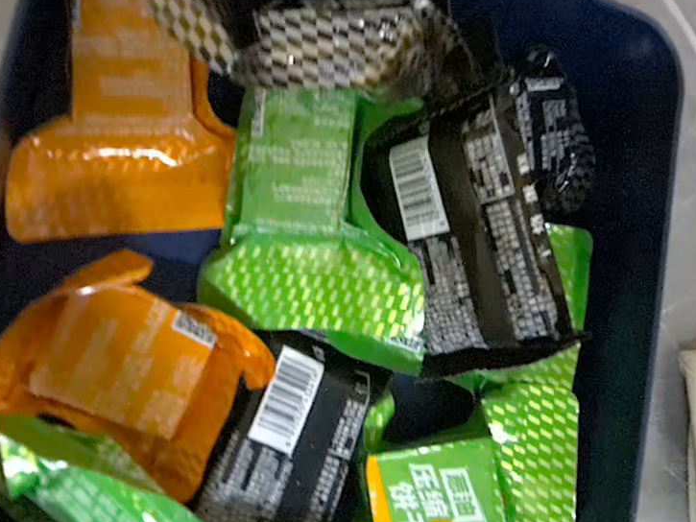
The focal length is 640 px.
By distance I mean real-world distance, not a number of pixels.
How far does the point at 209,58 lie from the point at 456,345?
0.10 m

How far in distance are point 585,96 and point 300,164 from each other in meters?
0.11

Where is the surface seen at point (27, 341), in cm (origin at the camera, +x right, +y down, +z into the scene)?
(-8.3, 1.9, 16.7)

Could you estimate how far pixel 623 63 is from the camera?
0.683ft

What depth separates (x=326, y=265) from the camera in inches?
7.70

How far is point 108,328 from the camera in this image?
0.18m

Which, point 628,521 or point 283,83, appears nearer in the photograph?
point 283,83

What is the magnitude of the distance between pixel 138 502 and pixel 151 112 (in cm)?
9.6

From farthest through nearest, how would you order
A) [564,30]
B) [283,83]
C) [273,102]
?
[564,30] > [273,102] > [283,83]

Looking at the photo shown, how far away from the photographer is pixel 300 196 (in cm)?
18.5

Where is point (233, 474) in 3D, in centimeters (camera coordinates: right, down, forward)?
(-3.3, 5.7, 19.2)

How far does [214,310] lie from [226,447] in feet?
0.12

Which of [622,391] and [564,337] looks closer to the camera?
[564,337]

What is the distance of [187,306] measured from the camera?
0.19 m

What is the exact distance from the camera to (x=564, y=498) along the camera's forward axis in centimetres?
21.2

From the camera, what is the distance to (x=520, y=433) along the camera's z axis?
215mm

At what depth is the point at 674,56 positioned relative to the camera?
7.59 inches

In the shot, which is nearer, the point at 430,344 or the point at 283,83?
the point at 283,83

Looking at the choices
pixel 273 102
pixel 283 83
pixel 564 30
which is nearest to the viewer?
pixel 283 83

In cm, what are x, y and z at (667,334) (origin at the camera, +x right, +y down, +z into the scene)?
(13.1, 2.7, 27.0)

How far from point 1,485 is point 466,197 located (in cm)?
13.6

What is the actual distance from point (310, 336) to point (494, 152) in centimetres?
7.9

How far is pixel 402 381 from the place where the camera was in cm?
22.3
